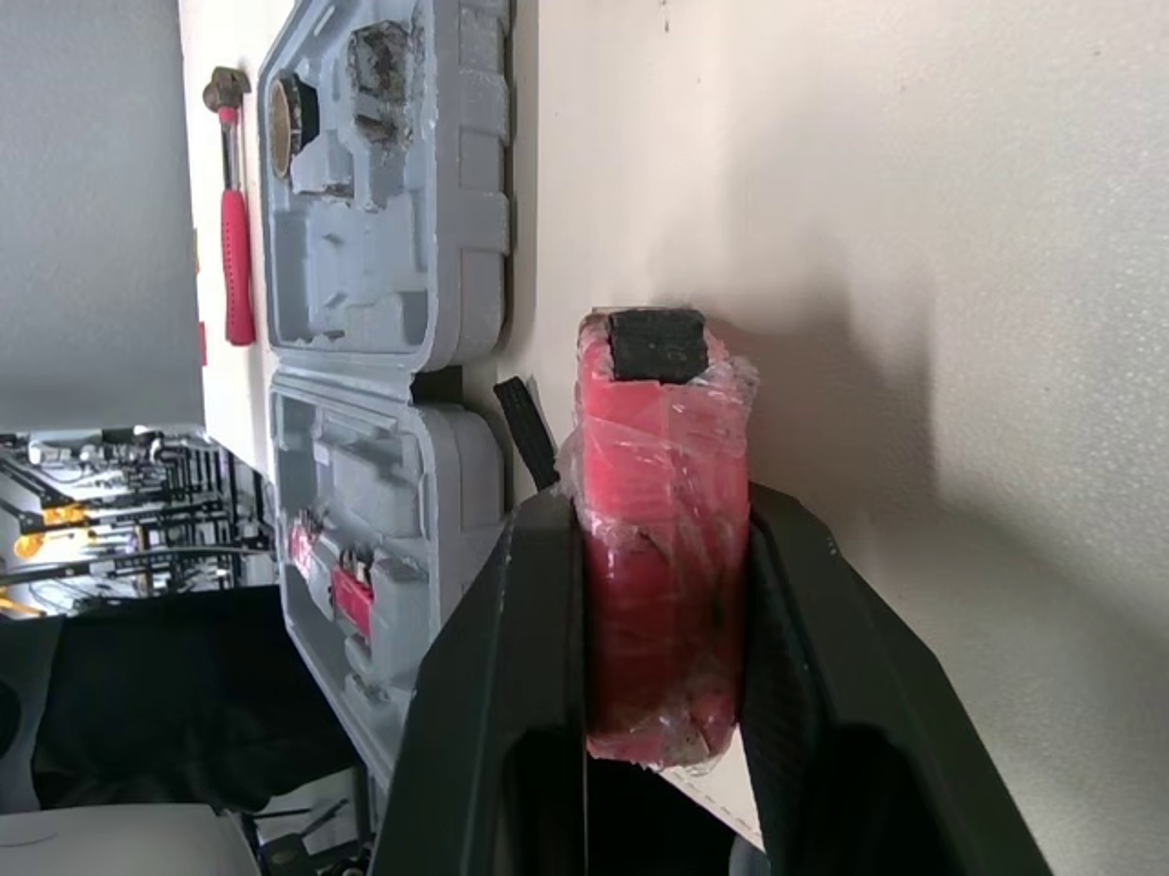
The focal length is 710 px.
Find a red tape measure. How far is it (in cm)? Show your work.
Pixel: (660, 546)
Opposite edges: (640, 763), (661, 382)
Size in pixels = √((661 - 640)² + (763 - 382)²) = 382 px
True size ≈ 4.1 cm
Depth = focal length · true size / size in pixels = 710 · 4.1 / 382 = 7.6 cm
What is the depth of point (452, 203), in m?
0.153
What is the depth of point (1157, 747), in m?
0.068
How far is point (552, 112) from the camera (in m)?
0.145
